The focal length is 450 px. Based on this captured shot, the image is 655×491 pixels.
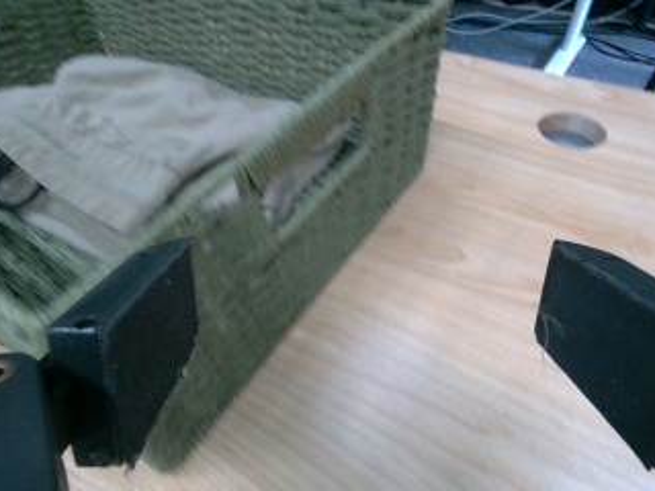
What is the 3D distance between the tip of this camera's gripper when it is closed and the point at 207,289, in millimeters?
77

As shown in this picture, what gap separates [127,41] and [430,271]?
1.236 feet

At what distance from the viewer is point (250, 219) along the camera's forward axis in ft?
0.56

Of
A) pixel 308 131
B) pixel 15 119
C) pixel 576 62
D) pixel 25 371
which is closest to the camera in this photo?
pixel 25 371

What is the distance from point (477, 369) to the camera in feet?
0.73

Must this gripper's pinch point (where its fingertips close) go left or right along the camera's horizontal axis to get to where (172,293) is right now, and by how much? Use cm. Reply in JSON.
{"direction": "left", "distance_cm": 3.6}

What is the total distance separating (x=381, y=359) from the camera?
0.756 feet

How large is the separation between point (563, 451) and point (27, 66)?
0.52 metres

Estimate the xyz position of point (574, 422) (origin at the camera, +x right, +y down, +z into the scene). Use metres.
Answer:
(0.113, 0.081, 0.203)

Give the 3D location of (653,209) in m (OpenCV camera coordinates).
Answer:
(0.211, -0.023, 0.288)

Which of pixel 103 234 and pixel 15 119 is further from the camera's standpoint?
pixel 15 119

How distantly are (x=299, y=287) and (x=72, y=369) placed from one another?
17.2 centimetres

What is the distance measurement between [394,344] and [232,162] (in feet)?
0.43

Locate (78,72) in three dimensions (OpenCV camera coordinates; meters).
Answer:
(-0.205, -0.143, 0.362)

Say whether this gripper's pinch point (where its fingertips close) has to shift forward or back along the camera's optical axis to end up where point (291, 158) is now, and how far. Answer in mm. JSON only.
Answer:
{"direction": "forward", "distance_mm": 67}

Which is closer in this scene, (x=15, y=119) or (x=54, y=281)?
(x=54, y=281)

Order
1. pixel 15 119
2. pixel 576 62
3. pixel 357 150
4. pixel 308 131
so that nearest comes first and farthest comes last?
1. pixel 308 131
2. pixel 357 150
3. pixel 15 119
4. pixel 576 62

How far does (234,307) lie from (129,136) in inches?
8.63

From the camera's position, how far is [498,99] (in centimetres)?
38.8

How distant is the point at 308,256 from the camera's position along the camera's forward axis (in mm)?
225

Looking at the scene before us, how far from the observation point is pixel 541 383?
21.7 centimetres

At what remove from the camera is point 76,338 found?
0.06m

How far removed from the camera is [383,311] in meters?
0.25

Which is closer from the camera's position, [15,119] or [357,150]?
[357,150]

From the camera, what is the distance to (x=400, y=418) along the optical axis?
210mm

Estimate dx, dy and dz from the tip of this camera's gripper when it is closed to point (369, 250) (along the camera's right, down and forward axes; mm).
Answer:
(19, -3, 168)

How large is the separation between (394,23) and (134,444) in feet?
0.90
